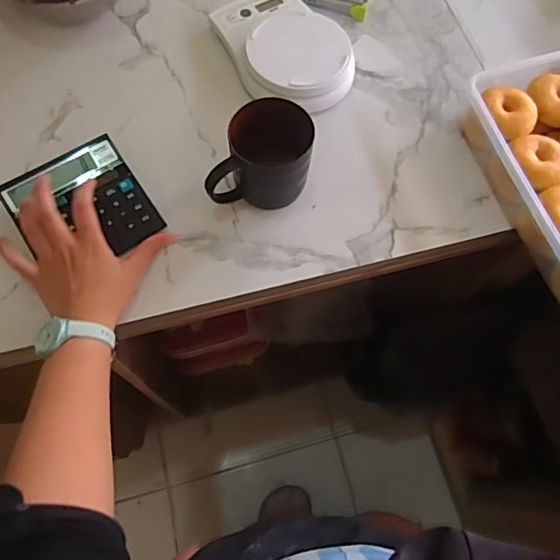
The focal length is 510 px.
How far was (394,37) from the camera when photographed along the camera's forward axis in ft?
2.117

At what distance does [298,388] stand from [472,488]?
1.382ft

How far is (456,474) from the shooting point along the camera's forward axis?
1150mm

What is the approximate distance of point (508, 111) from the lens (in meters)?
0.547

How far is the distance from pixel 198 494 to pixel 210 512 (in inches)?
1.85

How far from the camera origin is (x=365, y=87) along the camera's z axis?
62.0 centimetres

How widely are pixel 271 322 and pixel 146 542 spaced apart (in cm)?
59.7

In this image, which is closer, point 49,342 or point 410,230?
point 49,342

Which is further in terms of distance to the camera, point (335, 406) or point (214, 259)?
point (335, 406)

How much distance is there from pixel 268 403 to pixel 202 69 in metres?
0.840

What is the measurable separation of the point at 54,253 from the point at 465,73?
1.748 feet

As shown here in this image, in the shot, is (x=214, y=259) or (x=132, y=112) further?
(x=132, y=112)

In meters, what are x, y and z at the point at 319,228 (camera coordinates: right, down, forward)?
(0.043, -0.057, 0.553)

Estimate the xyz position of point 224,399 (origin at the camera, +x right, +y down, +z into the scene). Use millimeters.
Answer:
(-129, 275, 1229)

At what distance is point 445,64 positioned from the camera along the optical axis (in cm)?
64.0

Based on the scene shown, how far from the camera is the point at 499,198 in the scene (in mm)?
564

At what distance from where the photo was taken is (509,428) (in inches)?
40.44

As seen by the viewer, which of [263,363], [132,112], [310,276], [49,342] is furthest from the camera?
[263,363]

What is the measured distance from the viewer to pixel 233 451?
4.134 feet

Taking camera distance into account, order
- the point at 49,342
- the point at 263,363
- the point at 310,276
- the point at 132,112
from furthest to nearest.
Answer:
the point at 263,363
the point at 132,112
the point at 310,276
the point at 49,342

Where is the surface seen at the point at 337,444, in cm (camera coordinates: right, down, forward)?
(13.8, 38.6, 125.4)

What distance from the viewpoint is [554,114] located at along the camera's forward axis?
0.561m

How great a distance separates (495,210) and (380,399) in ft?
1.731
